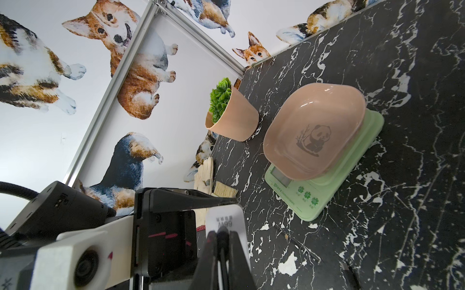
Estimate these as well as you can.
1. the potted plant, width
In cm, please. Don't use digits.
sixteen centimetres
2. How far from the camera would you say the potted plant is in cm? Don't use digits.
forty-three centimetres
